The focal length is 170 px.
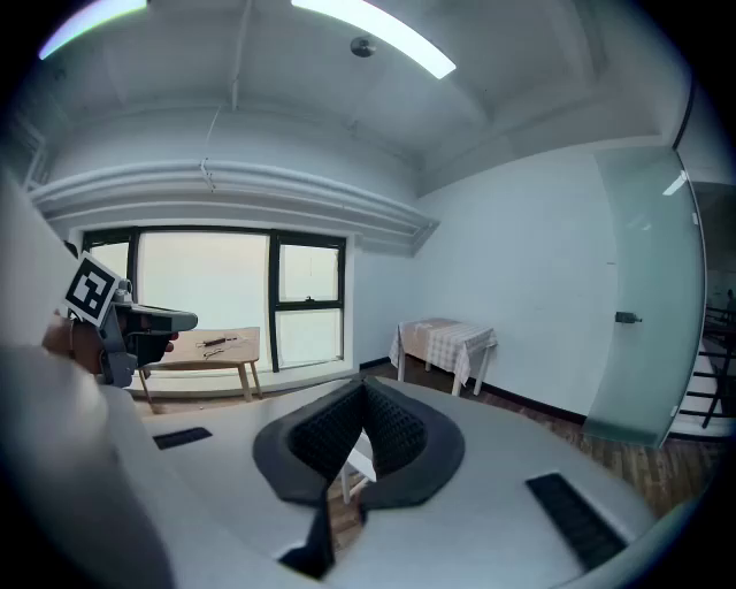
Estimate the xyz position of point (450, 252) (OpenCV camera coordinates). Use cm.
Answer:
(105.4, -49.8, 203.5)

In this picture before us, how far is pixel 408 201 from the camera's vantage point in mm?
2365

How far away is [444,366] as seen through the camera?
4.467 ft

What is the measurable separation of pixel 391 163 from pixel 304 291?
2166 mm

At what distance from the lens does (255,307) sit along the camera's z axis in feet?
5.828

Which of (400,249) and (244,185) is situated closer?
(244,185)

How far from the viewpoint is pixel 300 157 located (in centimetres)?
153.5

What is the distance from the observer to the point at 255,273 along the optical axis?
69.27 inches

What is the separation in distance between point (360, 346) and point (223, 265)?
187.5 cm

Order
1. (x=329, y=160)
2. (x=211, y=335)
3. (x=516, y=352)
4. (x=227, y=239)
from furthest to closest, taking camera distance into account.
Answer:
(x=329, y=160), (x=227, y=239), (x=516, y=352), (x=211, y=335)

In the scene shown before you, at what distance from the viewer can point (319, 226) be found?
71.97 inches

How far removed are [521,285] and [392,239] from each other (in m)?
1.676

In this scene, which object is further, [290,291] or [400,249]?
[400,249]

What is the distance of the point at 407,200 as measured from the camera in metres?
2.350

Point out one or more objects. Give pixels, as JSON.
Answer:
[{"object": "frosted glass door", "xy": [644, 335]}, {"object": "chair", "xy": [359, 466]}]

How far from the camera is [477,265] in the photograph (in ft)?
5.688

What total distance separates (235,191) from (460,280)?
8.245 feet

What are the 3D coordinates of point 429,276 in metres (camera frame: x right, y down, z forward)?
(0.877, -0.216, 2.327)
